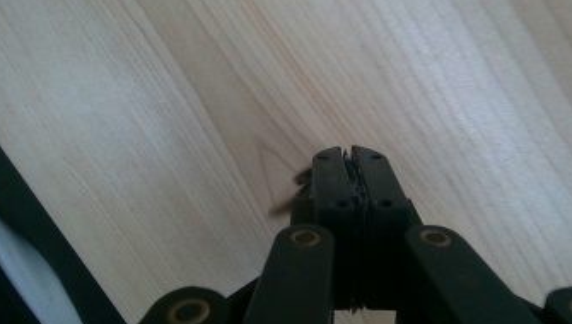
How much farther off is the spot at pixel (14, 234) than the spot at pixel (506, 121), in centimeters? Digits only.
=> 11
what depth is the spot at pixel (460, 149) at
[centimeters] Digits only.
=> 14
please estimate depth for the spot at pixel (164, 108)
[centimeters] Digits only.
=> 16
How far is the spot at pixel (149, 193) from me, looking through this camera, in centimeters? Digits only.
=> 17
is the spot at pixel (163, 91) further away than 9 centimetres from cam
=> Yes.
Tell me the distance between the spot at pixel (149, 193) and the spot at pixel (506, 121). [centimeters] Digits only.
=> 15
Find the depth of the spot at pixel (349, 2). [centimeters] Digits only.
=> 14
